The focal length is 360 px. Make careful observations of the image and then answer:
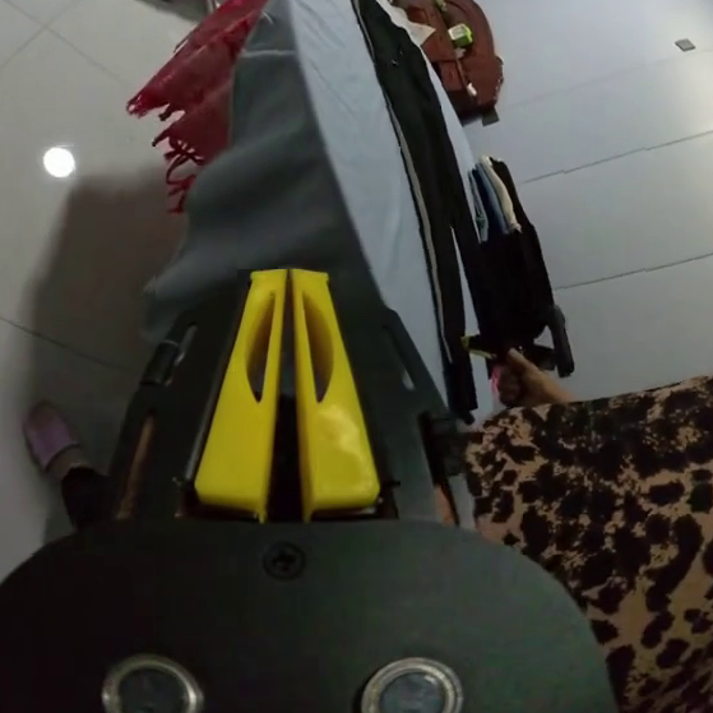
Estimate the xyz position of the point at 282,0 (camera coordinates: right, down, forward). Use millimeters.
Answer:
(-82, -503, 337)

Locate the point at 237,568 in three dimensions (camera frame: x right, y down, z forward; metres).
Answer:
(-0.017, 0.034, 0.050)

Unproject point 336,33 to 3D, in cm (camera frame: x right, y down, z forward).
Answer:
(-0.8, -51.9, 43.0)

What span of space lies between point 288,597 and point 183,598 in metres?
0.016

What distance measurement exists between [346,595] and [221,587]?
1.9 cm

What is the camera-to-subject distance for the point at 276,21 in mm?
343

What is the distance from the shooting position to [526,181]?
160.5cm

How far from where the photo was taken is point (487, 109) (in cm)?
176.7

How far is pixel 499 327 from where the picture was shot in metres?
1.139

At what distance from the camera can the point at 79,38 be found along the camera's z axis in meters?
0.615

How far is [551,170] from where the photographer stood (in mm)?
1532

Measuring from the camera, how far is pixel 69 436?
623 millimetres

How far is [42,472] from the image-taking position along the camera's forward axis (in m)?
0.618

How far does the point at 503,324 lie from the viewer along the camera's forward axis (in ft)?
3.755
